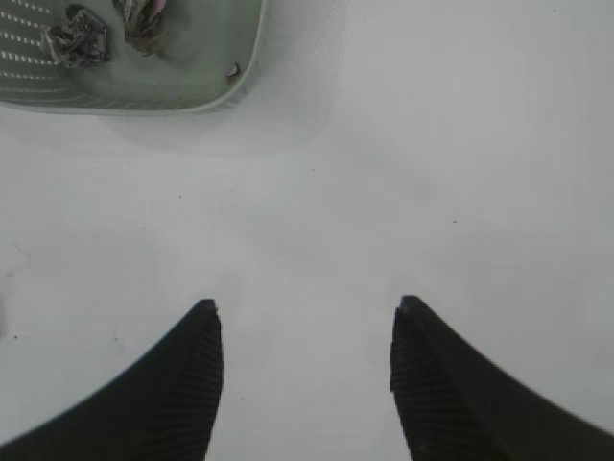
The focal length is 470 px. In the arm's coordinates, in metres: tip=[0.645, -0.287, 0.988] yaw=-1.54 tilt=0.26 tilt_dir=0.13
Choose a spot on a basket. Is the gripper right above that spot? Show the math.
Basket: at (181, 91)
Going straight down, the gripper lands at: (306, 202)
Error right in the image ≈ -0.081 m
Error up in the image ≈ 0.072 m
Image right, in the arm's axes = (cos(yaw), sin(yaw)) = (cos(-1.54), sin(-1.54)) = (0.031, -1.000)
Image up, in the arm's axes = (-sin(yaw), cos(yaw)) = (1.000, 0.031)
Move = error right * image right + error up * image up = -0.081 * (0.031, -1.000) + 0.072 * (1.000, 0.031) = (0.069, 0.083) m
Goal = tip + move = (0.645, -0.287) + (0.069, 0.083) = (0.714, -0.204) m
Distance to move = sqrt(0.069^2 + 0.083^2) = 0.108 m
Lined up (within 0.02 m)? 0.108 >= 0.02, so no
